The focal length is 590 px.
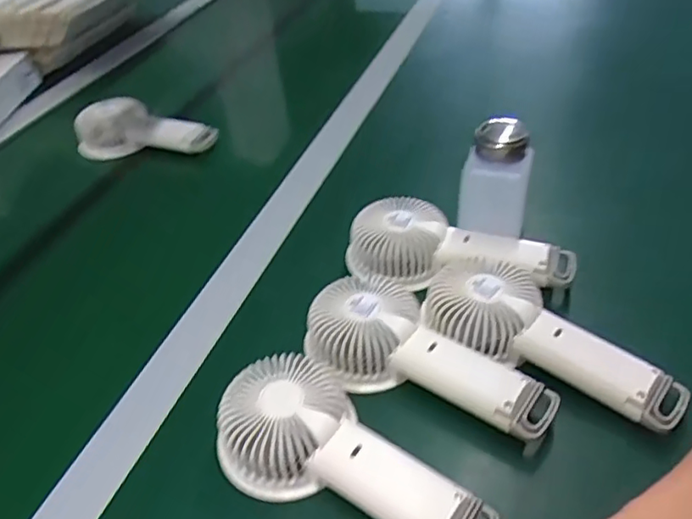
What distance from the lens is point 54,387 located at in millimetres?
752

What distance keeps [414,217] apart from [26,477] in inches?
23.56

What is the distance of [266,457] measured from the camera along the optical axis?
34.2 centimetres

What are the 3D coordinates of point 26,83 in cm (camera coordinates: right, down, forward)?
(-46.0, -25.3, 84.3)

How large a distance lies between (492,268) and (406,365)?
0.111 m

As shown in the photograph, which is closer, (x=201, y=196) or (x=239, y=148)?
(x=201, y=196)

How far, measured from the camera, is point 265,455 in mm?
342

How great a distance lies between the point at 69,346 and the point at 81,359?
2.3 cm

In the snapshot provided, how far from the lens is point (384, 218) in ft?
1.634

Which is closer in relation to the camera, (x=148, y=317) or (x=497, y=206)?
(x=497, y=206)

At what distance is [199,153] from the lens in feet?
2.219

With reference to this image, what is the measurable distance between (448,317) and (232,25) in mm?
1199

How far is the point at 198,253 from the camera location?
29.19 inches

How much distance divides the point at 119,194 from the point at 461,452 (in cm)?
53.4

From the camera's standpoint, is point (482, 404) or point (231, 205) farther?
point (231, 205)

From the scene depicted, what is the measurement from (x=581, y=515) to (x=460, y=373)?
107 millimetres

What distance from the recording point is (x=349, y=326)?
0.406m

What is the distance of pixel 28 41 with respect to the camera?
2.729 ft

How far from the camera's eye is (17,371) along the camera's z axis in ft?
2.424

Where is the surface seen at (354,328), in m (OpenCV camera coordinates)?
(0.006, 0.048, 0.407)

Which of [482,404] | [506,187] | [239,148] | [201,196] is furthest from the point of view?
[239,148]

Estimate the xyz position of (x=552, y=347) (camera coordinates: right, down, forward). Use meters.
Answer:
(0.138, 0.059, 0.391)

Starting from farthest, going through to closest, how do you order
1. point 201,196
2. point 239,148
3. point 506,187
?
point 239,148 → point 201,196 → point 506,187
